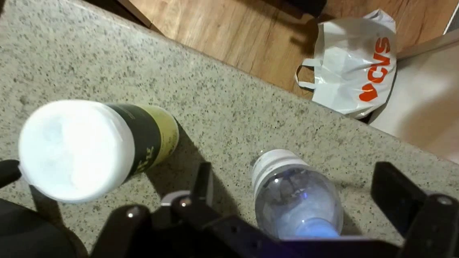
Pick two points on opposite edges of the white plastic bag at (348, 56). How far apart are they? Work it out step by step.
Physical size ≈ 30.1 cm
Opposite edges: (316, 41), (393, 77)
Size in pixels = √((393 − 316)² + (77 − 41)²) = 85 px
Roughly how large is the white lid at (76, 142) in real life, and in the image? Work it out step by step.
Physical size ≈ 8.2 cm
Opposite edges: (76, 100), (76, 202)
Size in pixels = 202 − 100 = 102 px
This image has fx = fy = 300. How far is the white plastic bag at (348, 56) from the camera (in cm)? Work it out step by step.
Distance from the camera = focal length × physical size ÷ size in pixels = 300 × 30.1 ÷ 85 = 106.2 cm
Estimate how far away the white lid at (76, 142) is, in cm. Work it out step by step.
Distance from the camera = focal length × physical size ÷ size in pixels = 300 × 8.2 ÷ 102 = 24.1 cm
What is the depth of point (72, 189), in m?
0.237
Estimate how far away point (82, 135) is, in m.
0.235
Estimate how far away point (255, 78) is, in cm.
43.9
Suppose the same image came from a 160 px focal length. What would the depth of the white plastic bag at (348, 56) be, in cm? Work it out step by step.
Distance from the camera = focal length × physical size ÷ size in pixels = 160 × 30.1 ÷ 85 = 56.7 cm
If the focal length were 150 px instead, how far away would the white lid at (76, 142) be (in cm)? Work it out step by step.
Distance from the camera = focal length × physical size ÷ size in pixels = 150 × 8.2 ÷ 102 = 12.1 cm
